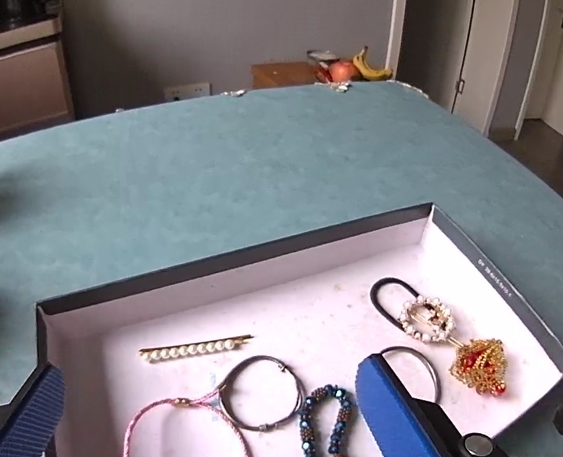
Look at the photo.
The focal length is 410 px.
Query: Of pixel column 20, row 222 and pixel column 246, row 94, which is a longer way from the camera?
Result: Pixel column 246, row 94
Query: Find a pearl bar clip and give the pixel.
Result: column 195, row 349
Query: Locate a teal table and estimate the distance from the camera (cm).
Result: column 212, row 170, 39.0 centimeters
